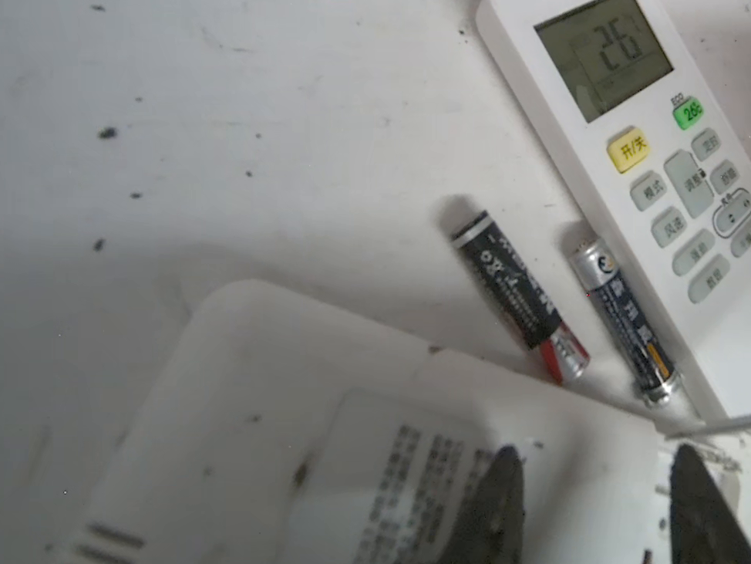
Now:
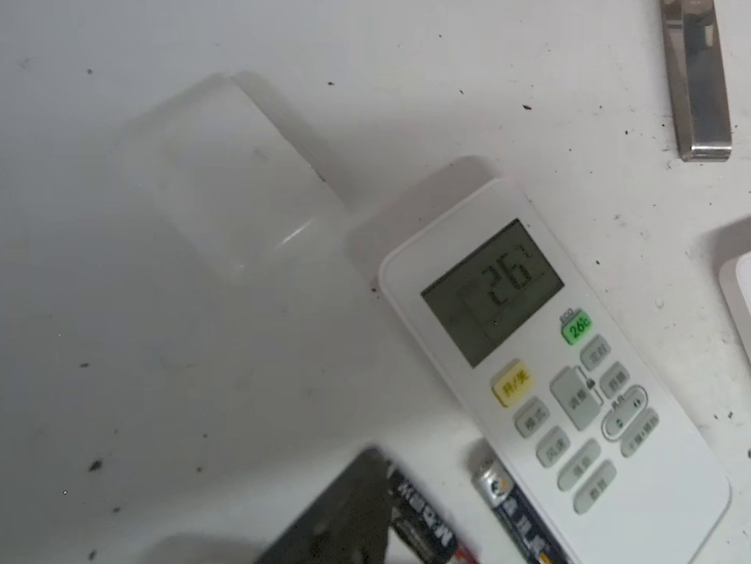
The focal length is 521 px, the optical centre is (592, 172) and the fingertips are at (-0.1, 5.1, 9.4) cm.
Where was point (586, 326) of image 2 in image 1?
[697, 114]
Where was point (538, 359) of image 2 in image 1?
[652, 133]
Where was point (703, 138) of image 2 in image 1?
out of view
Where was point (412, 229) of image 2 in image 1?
out of view
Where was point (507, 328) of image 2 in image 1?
[619, 94]
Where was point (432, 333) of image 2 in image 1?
[545, 74]
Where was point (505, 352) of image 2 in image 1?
[619, 117]
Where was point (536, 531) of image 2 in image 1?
[642, 320]
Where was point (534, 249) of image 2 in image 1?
[644, 25]
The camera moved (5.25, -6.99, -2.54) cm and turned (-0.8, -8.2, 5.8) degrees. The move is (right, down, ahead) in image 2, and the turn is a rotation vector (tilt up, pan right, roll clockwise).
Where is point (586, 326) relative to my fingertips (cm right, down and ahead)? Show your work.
Match in image 1: (697, 114)
Lens distortion: small
Corrected for the turn = (697, 114) rotated by (0.8, 8.2, -5.8) degrees = (770, 90)
Disparity in y = 90 - 326 = -236 px
Pixels from centre = 90 - 172 = -82 px
Depth = (focal length * move down - pixels from centre * move ahead) / disparity = (521 * (-6.99) - (-82) * (-2.54)) / (-236) = (-3641.79 - 208.28) / (-236) = -3850.07 / (-236) = 16.3 cm
Right of the camera: about -0.2 cm
Down from the camera: about 4.5 cm
From the fingertips = (right, down, depth) - fingertips = (-0.2, 4.5, 16.3) - (-0.1, 5.1, 9.4) = (-0.1, -0.6, 6.9) cm
Would closing now pinch that exact spot? no
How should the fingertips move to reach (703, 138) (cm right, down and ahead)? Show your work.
Match in image 1: out of view, so can't triangulate
Depth: about 22.0 cm
Right of the camera = (x - centre x) * depth / focal length = (703 - 592) * 22.0 / 521 = 4.7 cm
Down from the camera = (y - centre y) * depth / focal length = (138 - 172) * 22.0 / 521 = -1.4 cm
From the fingertips = (right, down, depth) - fingertips = (4.7, -1.4, 22.0) - (-0.1, 5.1, 9.4) = (4.8, -6.5, 12.6) cm
Would closing now pinch that exact spot? no
